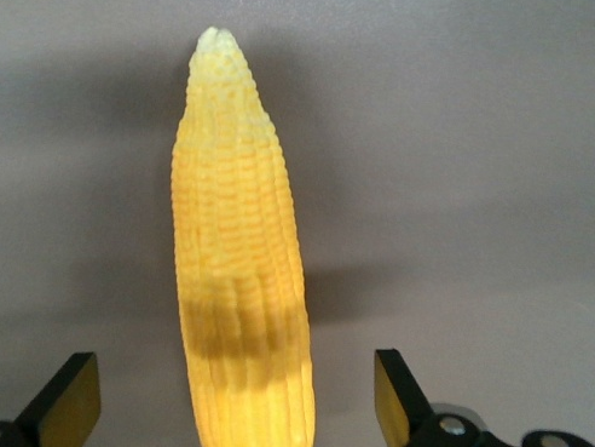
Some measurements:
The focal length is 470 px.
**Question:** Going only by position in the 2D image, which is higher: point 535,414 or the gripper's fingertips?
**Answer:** the gripper's fingertips

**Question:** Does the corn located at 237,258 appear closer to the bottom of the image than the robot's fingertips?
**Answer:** no

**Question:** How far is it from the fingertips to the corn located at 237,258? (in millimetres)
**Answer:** 40 mm

